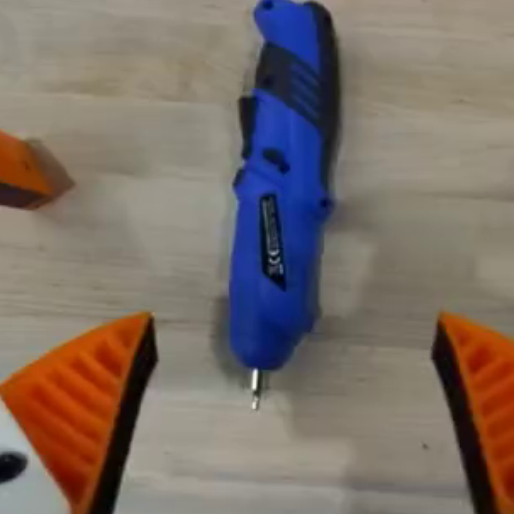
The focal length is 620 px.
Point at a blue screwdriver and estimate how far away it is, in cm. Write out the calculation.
Position in the image: (290, 109)
Opposite edges: (238, 201), (331, 207)
Size in pixels = sqrt((331 - 238)**2 + (207 - 201)**2) = 93 px
Real size ~ 5.2 cm
Distance = focal length * real size / size in pixels = 620 * 5.2 / 93 = 34.7 cm
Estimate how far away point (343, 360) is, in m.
0.376
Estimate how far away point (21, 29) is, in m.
0.371
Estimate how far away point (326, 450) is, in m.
0.379
